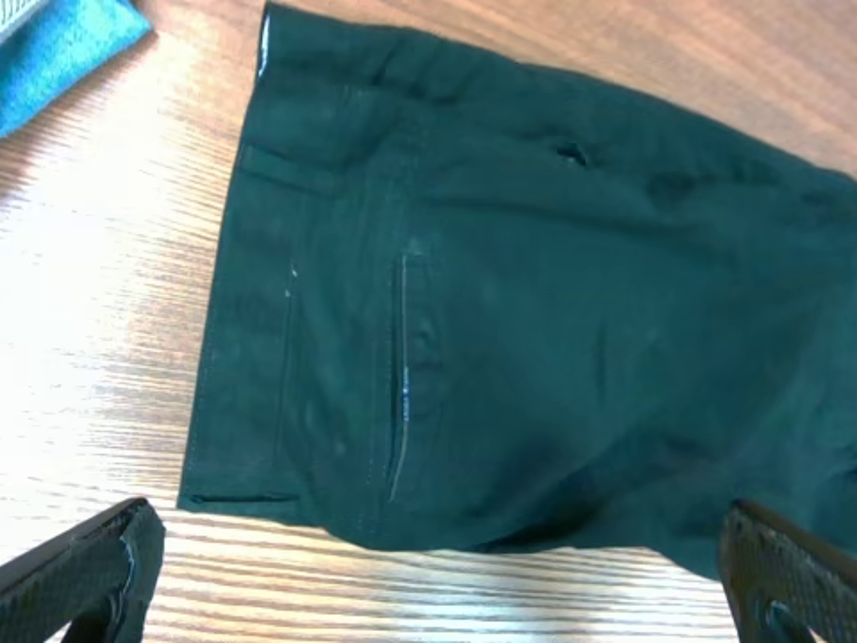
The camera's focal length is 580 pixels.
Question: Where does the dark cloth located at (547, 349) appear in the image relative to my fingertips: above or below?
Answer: above

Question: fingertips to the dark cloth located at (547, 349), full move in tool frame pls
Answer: 57 mm right / 83 mm down / 214 mm forward

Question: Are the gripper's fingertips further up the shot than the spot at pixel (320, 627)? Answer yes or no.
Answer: yes

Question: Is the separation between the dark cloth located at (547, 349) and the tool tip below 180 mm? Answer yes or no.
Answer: no

